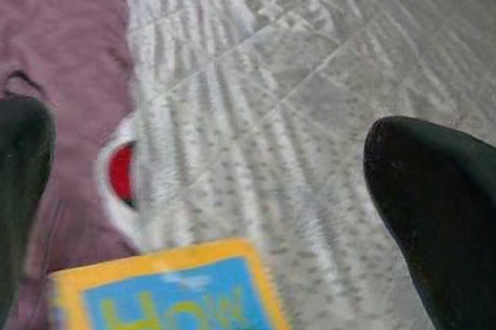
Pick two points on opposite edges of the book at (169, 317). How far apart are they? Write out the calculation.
Actual size: about 16.6 cm
Edge pixels: (57, 317), (284, 317)
Size in pixels = 284 - 57 = 227 px
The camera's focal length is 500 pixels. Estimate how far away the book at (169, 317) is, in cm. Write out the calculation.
Depth = focal length * actual size / size in pixels = 500 * 16.6 / 227 = 36.6 cm
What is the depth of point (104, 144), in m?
0.412
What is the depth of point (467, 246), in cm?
7.1
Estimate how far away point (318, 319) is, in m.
0.399
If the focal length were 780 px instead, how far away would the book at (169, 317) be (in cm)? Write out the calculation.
Depth = focal length * actual size / size in pixels = 780 * 16.6 / 227 = 57.0 cm
